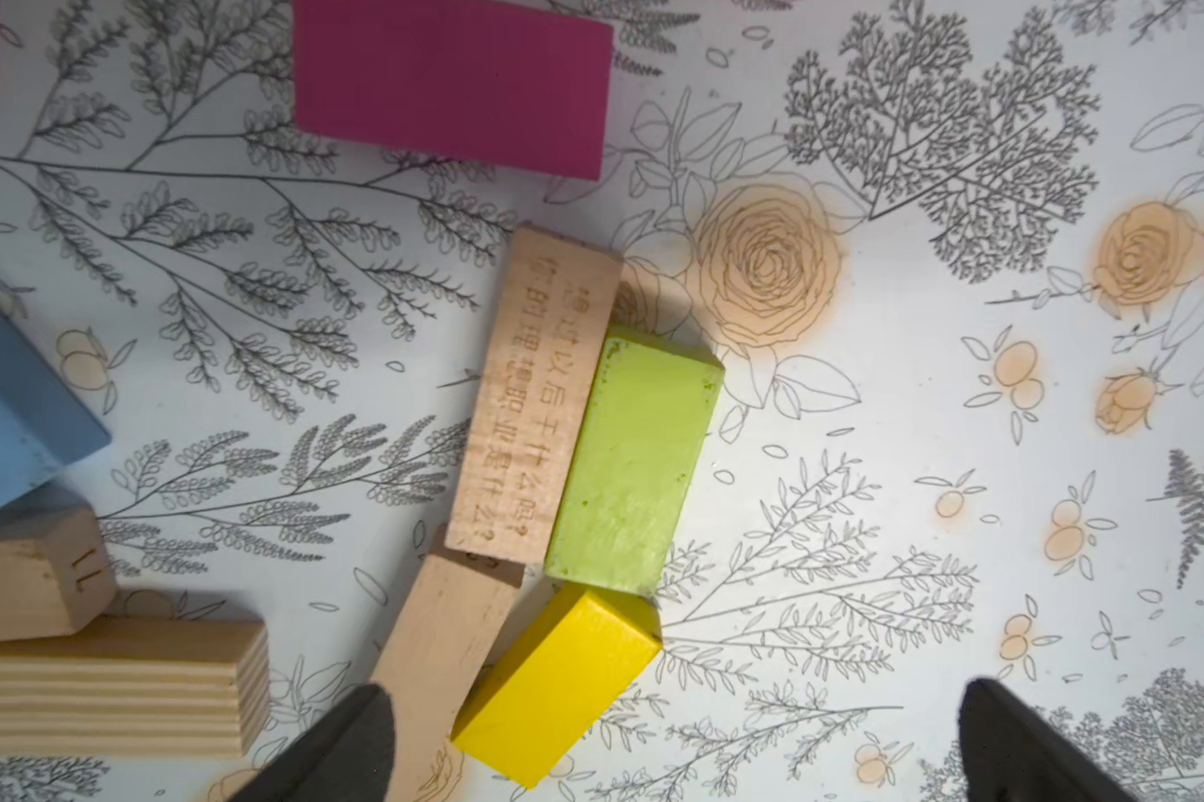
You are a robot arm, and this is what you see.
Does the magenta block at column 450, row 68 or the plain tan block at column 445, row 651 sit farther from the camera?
That's the plain tan block.
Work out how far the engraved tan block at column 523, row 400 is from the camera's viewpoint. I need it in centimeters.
About 13 cm.
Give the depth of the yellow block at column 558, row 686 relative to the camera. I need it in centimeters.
Roughly 16 cm.
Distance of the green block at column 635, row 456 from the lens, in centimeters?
14 cm.
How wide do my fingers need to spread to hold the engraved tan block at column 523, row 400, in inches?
Just about 1 in.
